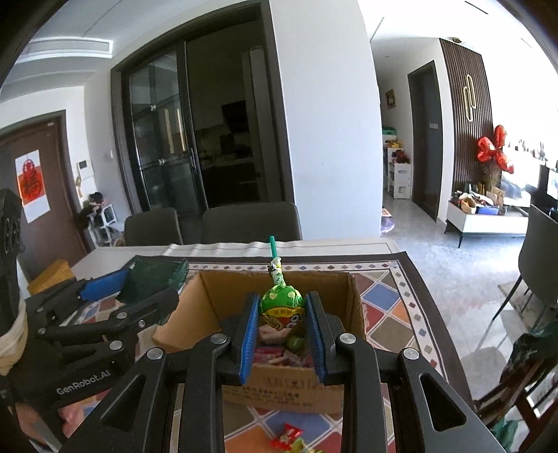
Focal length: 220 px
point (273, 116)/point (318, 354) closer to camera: point (318, 354)
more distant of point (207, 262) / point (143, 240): point (143, 240)
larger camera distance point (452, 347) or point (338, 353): point (452, 347)
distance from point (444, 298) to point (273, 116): 176.0 cm
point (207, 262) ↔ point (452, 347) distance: 67.0 cm
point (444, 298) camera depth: 121.4 cm
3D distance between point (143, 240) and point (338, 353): 108.1 cm
